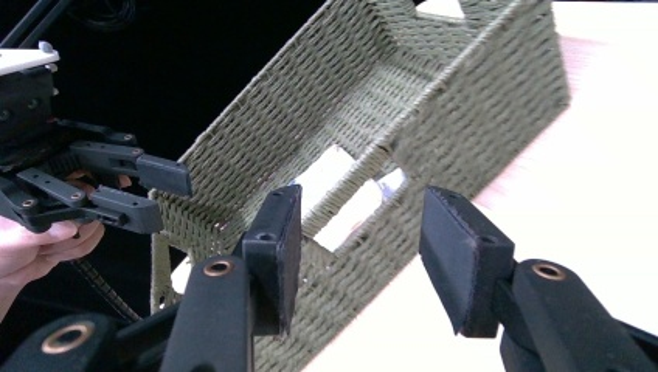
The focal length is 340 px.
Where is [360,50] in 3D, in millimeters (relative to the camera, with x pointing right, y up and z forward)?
(44, 184, 458)

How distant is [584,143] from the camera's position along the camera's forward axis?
265 millimetres

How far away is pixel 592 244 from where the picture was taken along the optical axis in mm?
227

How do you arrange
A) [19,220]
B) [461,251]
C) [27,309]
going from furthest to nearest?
[27,309] > [19,220] > [461,251]

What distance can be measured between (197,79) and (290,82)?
0.61 m

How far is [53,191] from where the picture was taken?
19.7cm

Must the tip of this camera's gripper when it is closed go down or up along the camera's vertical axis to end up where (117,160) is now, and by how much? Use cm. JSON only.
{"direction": "up", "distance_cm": 2.5}

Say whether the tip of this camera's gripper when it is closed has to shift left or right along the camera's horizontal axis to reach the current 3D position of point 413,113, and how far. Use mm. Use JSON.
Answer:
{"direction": "right", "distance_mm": 48}

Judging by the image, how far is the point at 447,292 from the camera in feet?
0.27

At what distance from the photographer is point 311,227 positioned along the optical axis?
231 millimetres

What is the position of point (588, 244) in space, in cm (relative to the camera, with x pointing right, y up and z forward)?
(17.8, -4.0, 22.8)

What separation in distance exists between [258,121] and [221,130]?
49mm

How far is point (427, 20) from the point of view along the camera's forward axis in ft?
1.21

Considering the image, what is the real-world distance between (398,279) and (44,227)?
256mm

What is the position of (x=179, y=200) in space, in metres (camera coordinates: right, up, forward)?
(-0.197, -0.020, 0.444)

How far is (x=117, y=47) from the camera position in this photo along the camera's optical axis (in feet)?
2.69

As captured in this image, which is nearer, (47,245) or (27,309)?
(47,245)

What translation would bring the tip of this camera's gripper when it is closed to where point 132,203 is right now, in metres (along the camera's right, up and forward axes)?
(-0.124, -0.004, 0.085)

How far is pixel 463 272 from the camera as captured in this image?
0.07 metres

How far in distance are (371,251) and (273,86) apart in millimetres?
262

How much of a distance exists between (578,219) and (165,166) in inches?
11.60

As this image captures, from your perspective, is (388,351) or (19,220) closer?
(19,220)

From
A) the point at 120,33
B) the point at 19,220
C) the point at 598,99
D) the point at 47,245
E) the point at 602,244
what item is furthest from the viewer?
the point at 120,33

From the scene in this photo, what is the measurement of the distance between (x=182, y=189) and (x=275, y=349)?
5.88 inches

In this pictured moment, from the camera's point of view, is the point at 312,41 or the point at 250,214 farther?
the point at 250,214

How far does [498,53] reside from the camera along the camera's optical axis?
0.756 ft

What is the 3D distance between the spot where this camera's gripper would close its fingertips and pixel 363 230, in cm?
14.7
